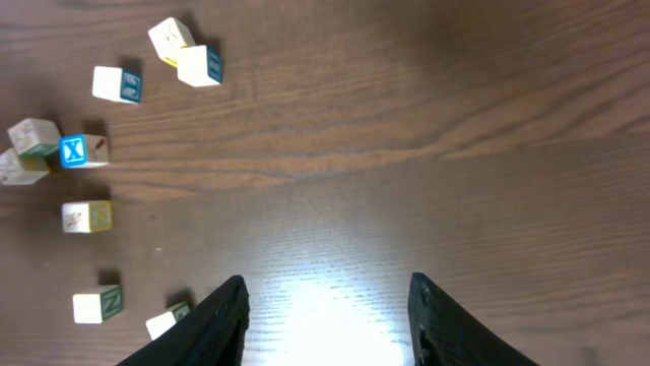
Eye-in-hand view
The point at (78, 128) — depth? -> The distance from the camera to the point at (78, 128) is 36.3 cm.
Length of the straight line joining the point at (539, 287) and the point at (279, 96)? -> From the point at (539, 287) to the point at (279, 96) it is 29.8 cm.
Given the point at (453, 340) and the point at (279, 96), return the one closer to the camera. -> Of the point at (453, 340) and the point at (279, 96), nearest the camera position is the point at (453, 340).
